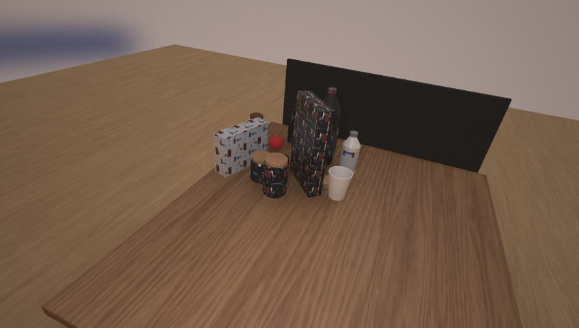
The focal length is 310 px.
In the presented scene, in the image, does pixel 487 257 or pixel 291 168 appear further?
pixel 291 168

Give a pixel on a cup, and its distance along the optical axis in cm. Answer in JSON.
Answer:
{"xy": [339, 184], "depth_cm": 105.1}

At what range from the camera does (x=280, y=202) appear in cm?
106.6

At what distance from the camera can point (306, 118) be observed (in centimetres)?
103.5

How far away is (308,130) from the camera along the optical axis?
103.0cm

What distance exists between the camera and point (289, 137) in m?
1.421

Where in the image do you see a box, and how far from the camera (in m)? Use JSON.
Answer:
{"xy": [239, 145], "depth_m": 1.154}

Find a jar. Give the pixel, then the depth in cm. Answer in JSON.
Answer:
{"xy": [275, 175], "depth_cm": 102.5}

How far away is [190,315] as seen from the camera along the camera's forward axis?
701 millimetres

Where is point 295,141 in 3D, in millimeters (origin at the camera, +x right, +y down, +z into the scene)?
(24, -84, 1149)

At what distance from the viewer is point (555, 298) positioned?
183.6 cm

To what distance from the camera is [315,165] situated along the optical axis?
103.4cm

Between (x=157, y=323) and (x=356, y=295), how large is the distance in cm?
46.2

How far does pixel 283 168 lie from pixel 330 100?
1.101 feet

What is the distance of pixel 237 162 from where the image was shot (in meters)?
1.181

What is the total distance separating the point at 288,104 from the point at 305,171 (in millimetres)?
741

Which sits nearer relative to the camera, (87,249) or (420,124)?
(420,124)

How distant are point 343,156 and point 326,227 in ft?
1.142

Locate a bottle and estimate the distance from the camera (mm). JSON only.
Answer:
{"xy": [350, 152], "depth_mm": 1194}

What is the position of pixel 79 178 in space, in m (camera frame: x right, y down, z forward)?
(-1.640, 0.115, 2.451)

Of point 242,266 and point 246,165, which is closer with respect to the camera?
point 242,266
